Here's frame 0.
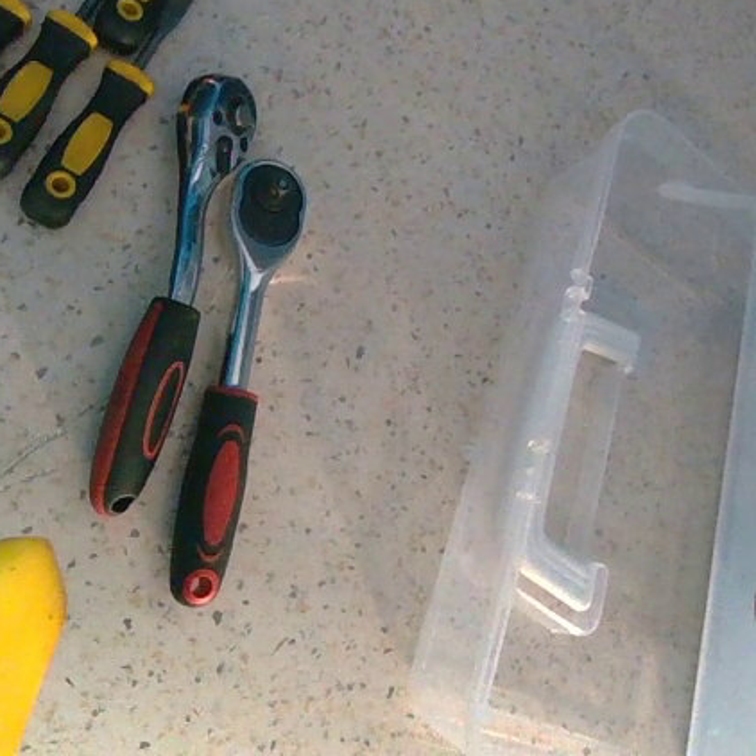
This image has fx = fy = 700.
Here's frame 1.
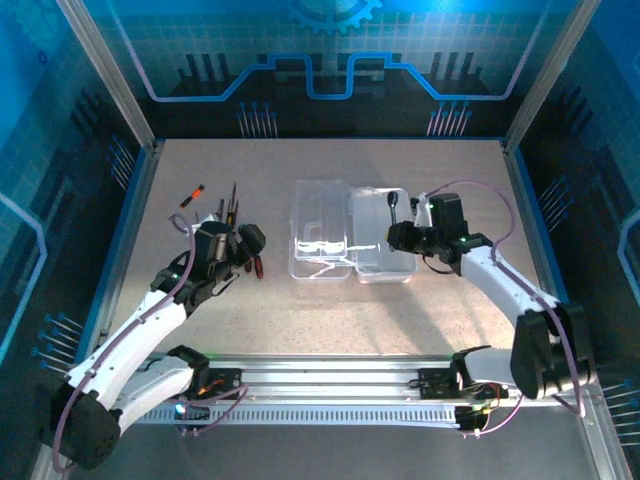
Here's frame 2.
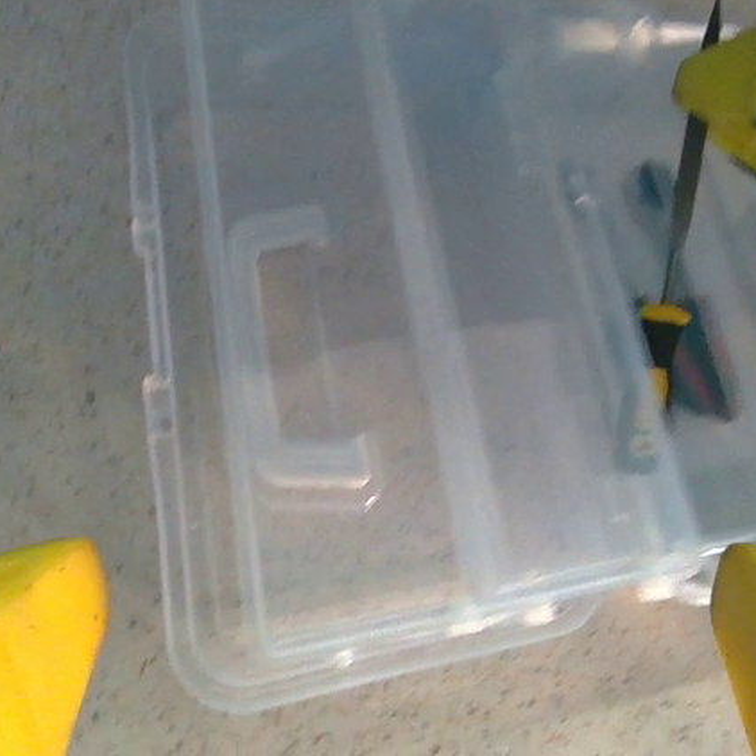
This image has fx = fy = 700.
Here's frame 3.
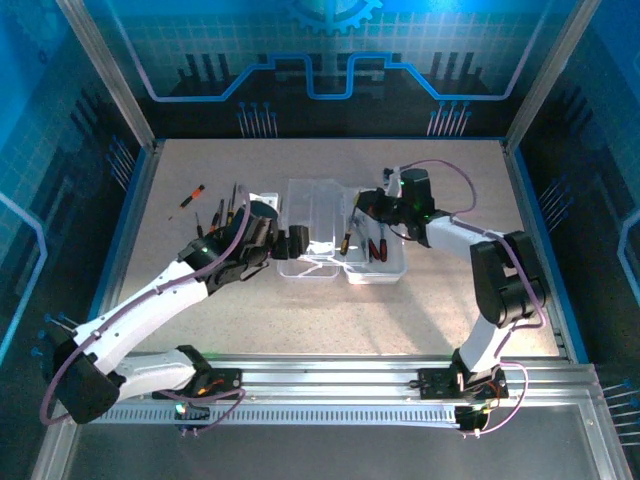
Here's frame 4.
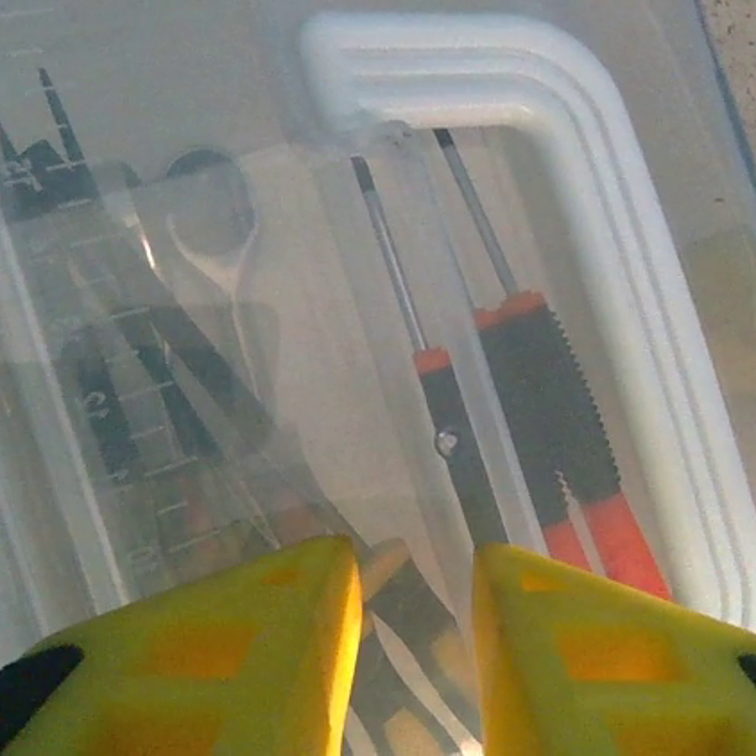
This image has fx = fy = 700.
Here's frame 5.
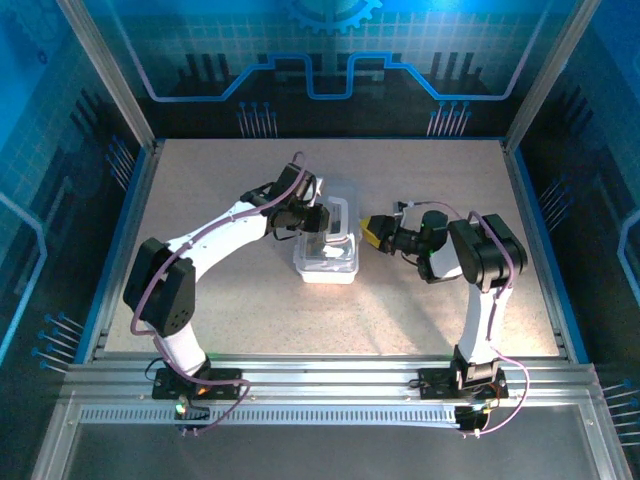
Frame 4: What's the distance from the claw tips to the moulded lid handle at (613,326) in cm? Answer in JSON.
{"value_cm": 5.7}
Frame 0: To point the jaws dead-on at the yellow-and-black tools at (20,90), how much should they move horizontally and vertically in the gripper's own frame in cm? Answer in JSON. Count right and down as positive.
{"right_cm": -11.7, "down_cm": -4.1}
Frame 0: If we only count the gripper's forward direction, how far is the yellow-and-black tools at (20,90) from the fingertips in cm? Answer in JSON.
{"value_cm": 14.6}
